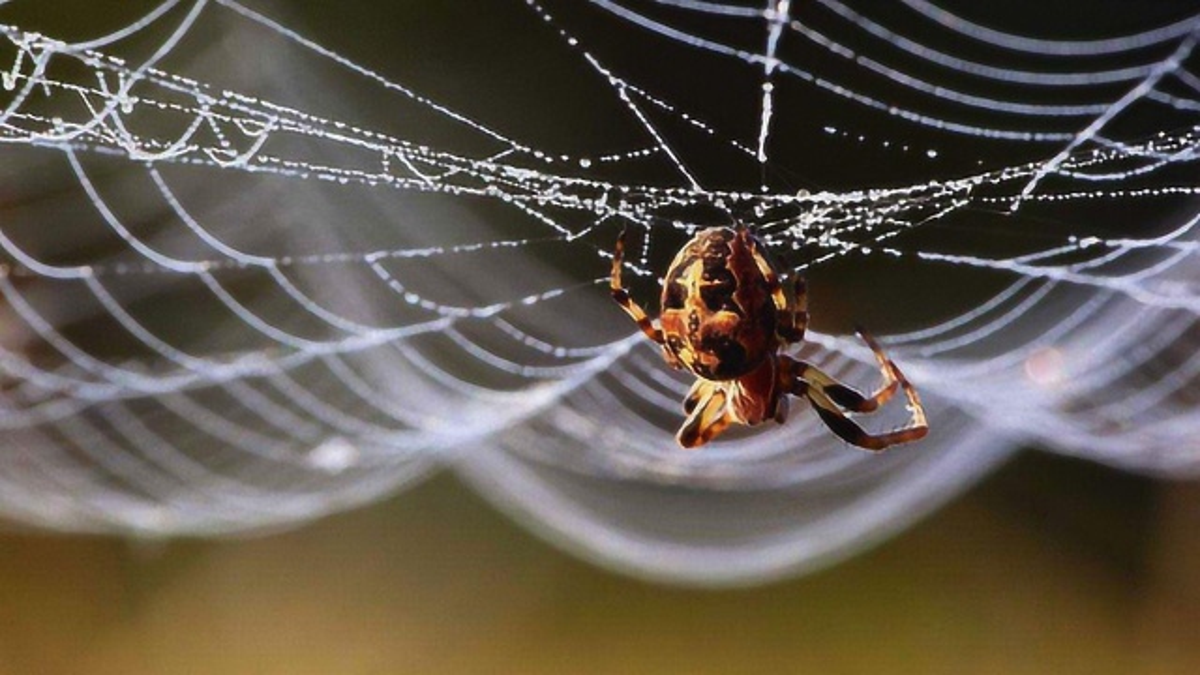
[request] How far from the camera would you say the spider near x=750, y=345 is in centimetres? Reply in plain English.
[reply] Looks like 8.9 centimetres.
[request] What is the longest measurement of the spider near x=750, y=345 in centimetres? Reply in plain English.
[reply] It measures roughly 1.8 centimetres.
